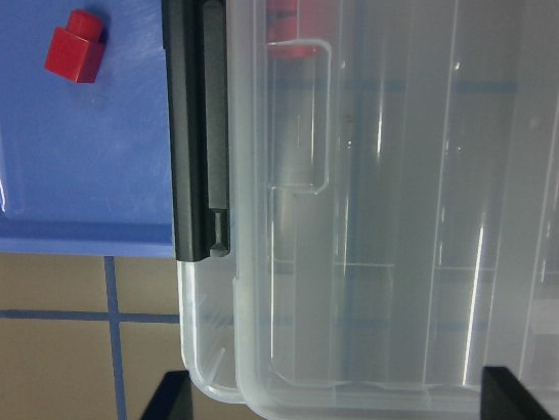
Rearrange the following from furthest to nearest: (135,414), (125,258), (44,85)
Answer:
(135,414)
(125,258)
(44,85)

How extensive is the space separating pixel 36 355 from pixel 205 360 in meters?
0.291

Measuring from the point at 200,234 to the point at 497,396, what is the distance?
0.618 feet

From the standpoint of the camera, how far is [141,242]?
0.445 metres

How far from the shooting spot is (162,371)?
0.508 meters

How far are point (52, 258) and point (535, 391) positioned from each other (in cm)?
46.7

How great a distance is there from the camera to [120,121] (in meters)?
0.442

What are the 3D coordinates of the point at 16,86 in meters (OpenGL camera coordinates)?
(-0.239, 0.113, -0.441)

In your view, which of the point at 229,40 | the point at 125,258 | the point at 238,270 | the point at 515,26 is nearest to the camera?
the point at 229,40

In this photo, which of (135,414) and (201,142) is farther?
(135,414)

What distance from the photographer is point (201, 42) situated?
0.257 metres

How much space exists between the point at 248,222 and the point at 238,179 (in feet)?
0.088

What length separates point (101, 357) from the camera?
50.8cm

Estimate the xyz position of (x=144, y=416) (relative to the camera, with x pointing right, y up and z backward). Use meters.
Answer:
(-0.034, -0.052, -0.120)

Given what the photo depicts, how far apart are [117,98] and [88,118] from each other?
3.3 centimetres

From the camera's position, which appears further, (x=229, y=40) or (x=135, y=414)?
(x=135, y=414)

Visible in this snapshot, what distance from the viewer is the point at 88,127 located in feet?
1.463

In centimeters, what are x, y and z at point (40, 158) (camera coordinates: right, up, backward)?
(-22.5, 4.9, -45.6)

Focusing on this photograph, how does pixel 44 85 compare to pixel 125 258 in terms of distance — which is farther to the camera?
pixel 125 258

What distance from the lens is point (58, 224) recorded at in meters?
0.467

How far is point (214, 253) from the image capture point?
289 millimetres

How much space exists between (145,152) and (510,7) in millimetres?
345

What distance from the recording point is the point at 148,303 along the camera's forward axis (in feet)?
1.602
